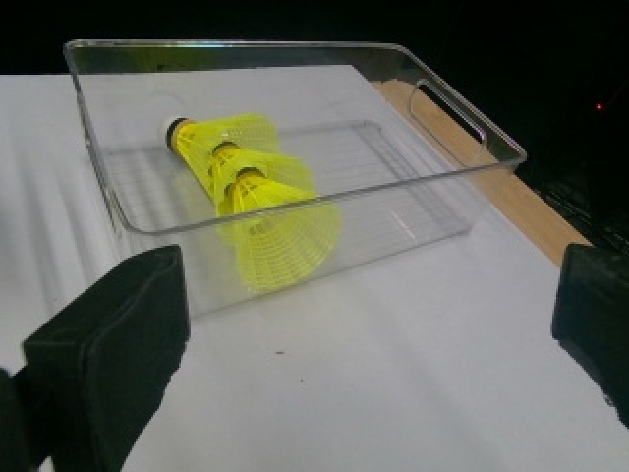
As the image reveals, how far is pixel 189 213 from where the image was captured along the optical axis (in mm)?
285

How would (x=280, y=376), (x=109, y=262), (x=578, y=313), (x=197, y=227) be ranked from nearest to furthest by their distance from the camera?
(x=578, y=313)
(x=197, y=227)
(x=280, y=376)
(x=109, y=262)

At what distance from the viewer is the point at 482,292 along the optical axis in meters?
0.299

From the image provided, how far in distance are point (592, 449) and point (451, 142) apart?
0.941ft

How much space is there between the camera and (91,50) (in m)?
0.249

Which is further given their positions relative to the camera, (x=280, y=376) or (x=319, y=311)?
(x=319, y=311)

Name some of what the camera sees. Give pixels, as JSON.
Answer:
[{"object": "clear tray", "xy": [466, 134]}]

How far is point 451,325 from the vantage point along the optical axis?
0.272 meters

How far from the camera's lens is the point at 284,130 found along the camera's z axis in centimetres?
37.6

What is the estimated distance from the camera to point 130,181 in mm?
292

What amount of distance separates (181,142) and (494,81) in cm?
135.2

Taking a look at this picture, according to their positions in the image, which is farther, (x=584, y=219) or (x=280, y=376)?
(x=584, y=219)

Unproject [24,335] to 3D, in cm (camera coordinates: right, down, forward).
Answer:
(-13.9, 4.8, 21.0)

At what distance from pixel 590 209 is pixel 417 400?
162.2 cm

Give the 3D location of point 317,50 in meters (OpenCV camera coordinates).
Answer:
(0.003, -0.145, 0.334)

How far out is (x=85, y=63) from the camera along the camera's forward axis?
25.5 cm

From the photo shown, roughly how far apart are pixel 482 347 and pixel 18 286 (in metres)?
0.266

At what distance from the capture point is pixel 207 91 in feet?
1.051
